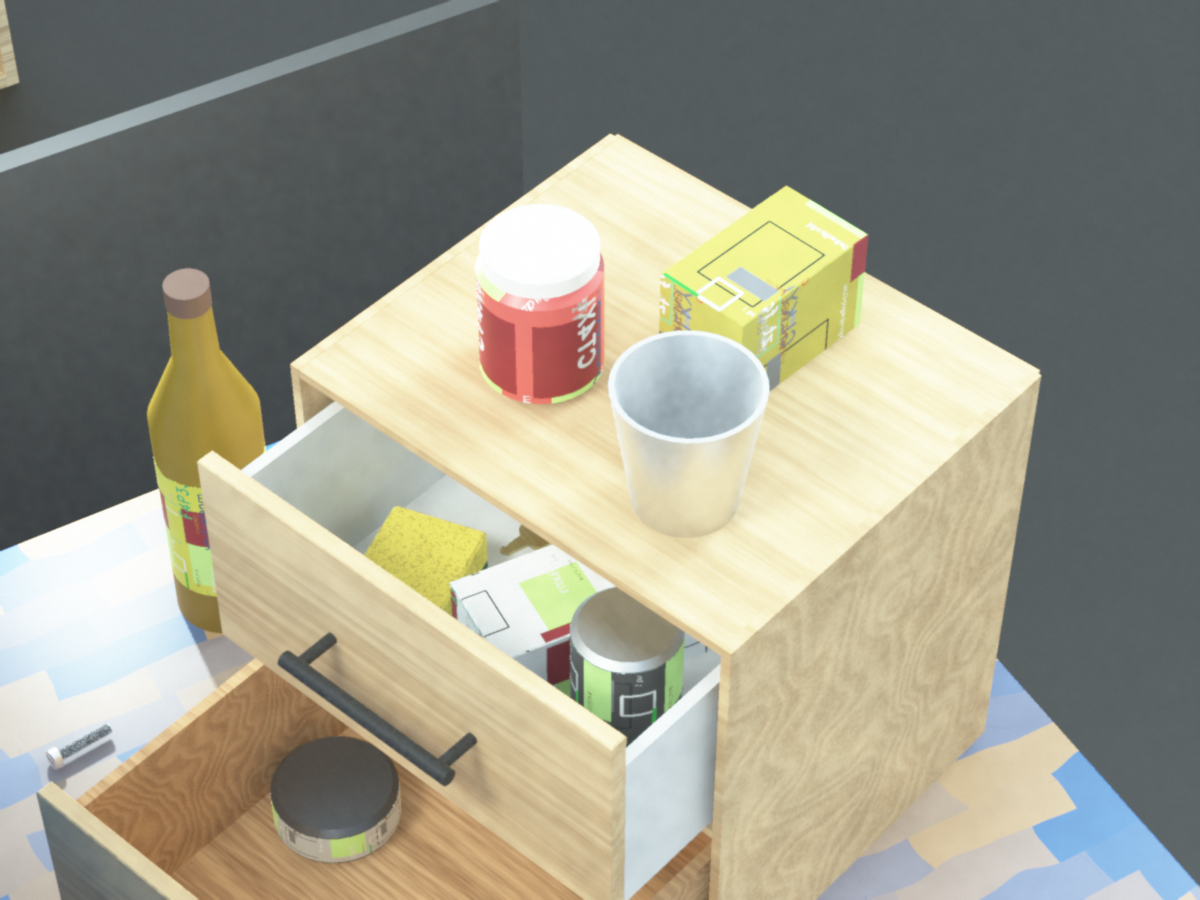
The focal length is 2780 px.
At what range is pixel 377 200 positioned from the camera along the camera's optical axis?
238.4 centimetres

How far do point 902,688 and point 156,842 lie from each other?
0.49 m

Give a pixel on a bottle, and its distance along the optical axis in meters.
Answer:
(195, 427), 1.845 meters

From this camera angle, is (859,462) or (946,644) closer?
(859,462)

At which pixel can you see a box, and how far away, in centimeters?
(772,283), 162.6 centimeters

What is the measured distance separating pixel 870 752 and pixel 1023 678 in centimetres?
126.2

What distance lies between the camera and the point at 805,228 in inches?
65.38

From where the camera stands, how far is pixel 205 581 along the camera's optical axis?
6.383 ft

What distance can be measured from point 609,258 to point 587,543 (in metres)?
0.24

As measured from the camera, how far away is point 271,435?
2502 mm

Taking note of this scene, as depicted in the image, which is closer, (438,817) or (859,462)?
(859,462)

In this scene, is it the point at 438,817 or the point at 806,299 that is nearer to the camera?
the point at 806,299

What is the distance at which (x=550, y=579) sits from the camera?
1693 mm

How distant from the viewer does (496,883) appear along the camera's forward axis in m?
1.82

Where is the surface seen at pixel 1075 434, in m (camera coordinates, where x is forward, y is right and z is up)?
(3.255, 0.556, 0.018)

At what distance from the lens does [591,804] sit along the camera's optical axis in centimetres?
154.0

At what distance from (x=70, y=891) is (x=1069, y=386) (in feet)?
6.04

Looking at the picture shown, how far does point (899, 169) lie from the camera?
3592mm

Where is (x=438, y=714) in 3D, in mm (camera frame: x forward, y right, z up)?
(1607, -93, -153)
